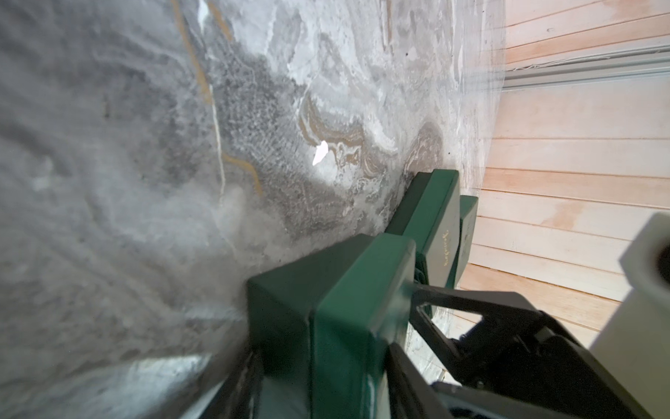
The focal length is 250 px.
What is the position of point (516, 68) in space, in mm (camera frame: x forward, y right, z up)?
(616, 429, 312)

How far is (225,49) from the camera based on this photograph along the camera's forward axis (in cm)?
7.2

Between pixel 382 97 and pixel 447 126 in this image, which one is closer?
pixel 382 97

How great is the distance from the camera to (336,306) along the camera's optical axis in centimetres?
7.7

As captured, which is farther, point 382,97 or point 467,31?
point 467,31

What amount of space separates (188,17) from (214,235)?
57mm

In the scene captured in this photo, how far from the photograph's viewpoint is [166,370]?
0.07 metres

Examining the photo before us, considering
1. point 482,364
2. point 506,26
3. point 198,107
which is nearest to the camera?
point 198,107

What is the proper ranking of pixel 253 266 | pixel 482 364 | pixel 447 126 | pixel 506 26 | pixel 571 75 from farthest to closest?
1. pixel 571 75
2. pixel 506 26
3. pixel 447 126
4. pixel 482 364
5. pixel 253 266

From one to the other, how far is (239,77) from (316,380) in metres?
0.09

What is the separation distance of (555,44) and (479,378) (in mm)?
673

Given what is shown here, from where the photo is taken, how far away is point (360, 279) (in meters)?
0.09

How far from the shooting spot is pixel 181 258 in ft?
0.23

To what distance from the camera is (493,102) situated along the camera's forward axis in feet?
1.73

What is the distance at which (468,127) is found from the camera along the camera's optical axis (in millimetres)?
370

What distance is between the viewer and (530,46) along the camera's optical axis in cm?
54.9

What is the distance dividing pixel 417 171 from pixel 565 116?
59.5 cm

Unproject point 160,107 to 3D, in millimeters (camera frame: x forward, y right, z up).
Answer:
(61, -44, 24)

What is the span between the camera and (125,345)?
62mm

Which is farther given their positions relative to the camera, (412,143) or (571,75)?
(571,75)

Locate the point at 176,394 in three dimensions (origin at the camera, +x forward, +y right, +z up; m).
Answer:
(0.076, -0.051, -0.055)

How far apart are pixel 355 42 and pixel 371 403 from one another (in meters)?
0.14
